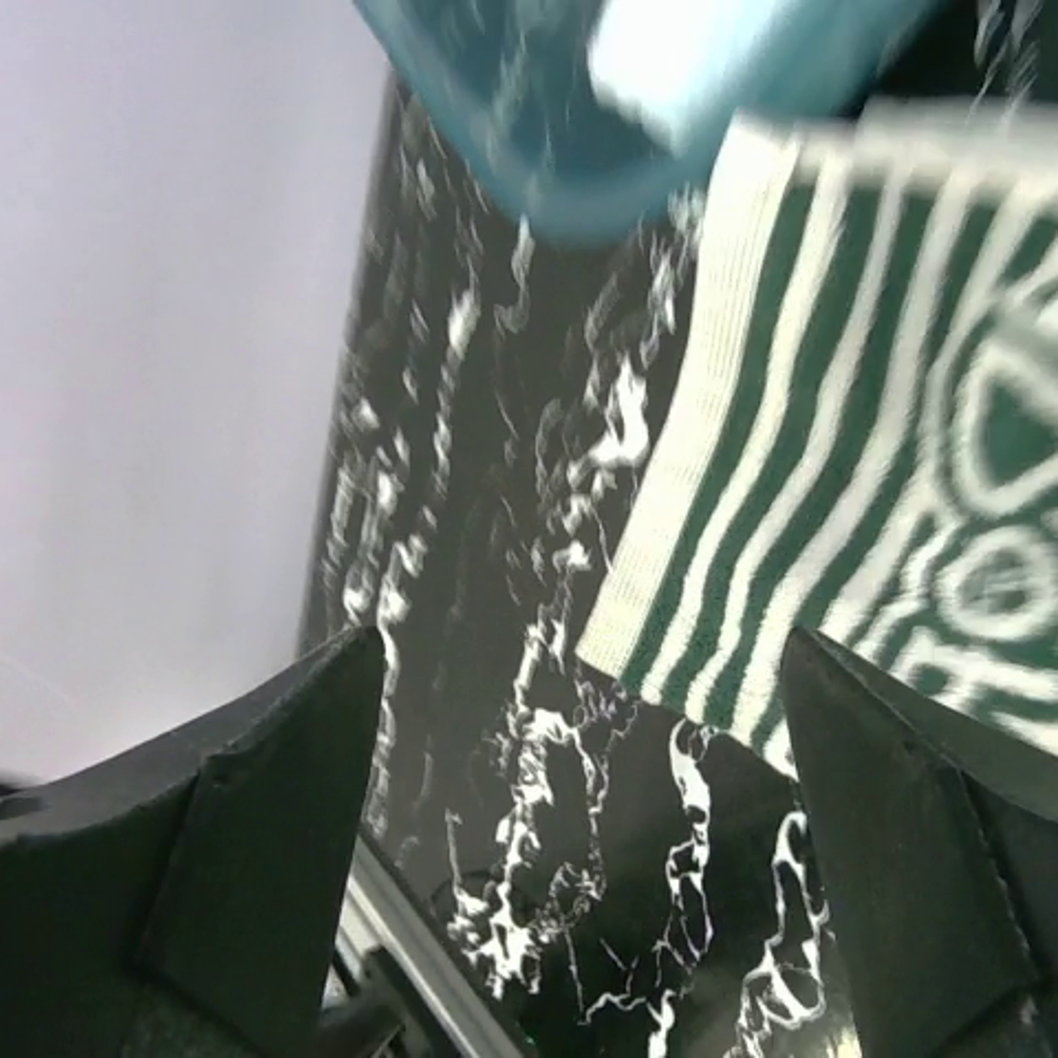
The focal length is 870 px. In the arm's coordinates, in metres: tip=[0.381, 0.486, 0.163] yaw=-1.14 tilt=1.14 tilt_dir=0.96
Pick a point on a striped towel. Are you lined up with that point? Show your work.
Striped towel: at (970, 441)
Spot straight below the gripper: (899, 619)
Gap right in the picture: about 0.017 m
Gap up in the picture: about 0.044 m
Picture right, in the arm's axes = (cos(yaw), sin(yaw)) = (cos(-1.14), sin(-1.14)) = (0.418, -0.909)
Picture up, in the arm's axes = (-sin(yaw), cos(yaw)) = (0.909, 0.418)
Move = gap right * picture right + gap up * picture up = 0.017 * (0.418, -0.909) + 0.044 * (0.909, 0.418) = (0.047, 0.003) m
Goal = tip + move = (0.381, 0.486) + (0.047, 0.003) = (0.428, 0.489) m
Length of the move = sqrt(0.047^2 + 0.003^2) = 0.047 m
Lined up (within 0.02 m)? 0.047 >= 0.02, so no
